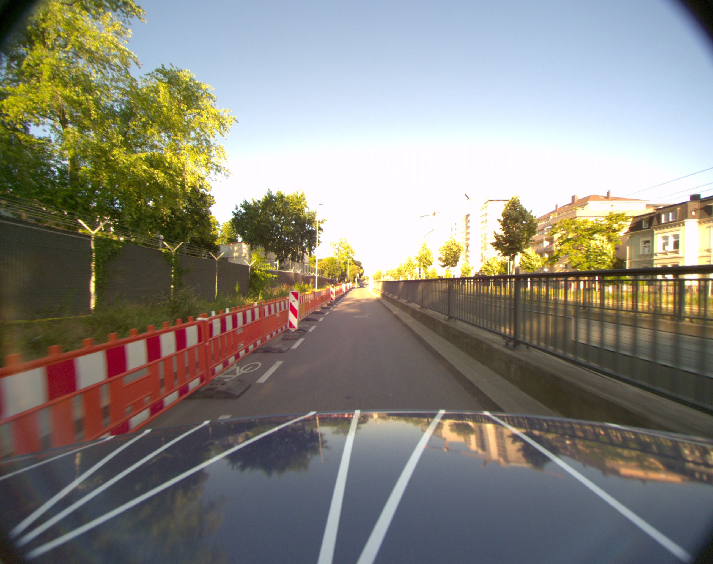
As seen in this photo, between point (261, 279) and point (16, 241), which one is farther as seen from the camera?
point (261, 279)

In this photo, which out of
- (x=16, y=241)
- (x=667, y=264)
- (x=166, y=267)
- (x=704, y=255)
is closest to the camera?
(x=16, y=241)

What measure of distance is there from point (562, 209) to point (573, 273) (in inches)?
728

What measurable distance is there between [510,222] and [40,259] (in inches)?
677

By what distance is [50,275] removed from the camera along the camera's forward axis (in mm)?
5121

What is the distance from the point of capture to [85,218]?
16518 mm

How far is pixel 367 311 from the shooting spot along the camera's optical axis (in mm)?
13391

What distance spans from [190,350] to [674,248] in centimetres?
5313

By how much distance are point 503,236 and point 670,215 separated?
1687 inches

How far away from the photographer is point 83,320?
5628 millimetres

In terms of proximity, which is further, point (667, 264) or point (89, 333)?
point (667, 264)

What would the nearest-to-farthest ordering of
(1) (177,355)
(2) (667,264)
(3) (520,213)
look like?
(1) (177,355), (3) (520,213), (2) (667,264)

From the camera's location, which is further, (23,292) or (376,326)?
(376,326)

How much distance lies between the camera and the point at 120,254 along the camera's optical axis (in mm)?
6610

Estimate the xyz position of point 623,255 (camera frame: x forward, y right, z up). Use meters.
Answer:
(47.15, 49.93, 5.53)

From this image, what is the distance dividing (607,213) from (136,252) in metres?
67.2

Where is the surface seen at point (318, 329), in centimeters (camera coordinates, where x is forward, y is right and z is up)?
(874, -139, -156)

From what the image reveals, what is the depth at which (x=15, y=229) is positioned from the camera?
4615 mm

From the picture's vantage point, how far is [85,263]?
5.76m

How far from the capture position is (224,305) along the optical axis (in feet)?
30.1

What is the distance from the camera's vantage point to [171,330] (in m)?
7.13

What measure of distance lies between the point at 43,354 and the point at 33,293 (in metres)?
1.57

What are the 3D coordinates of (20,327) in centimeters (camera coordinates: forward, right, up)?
(466, -627, -78)
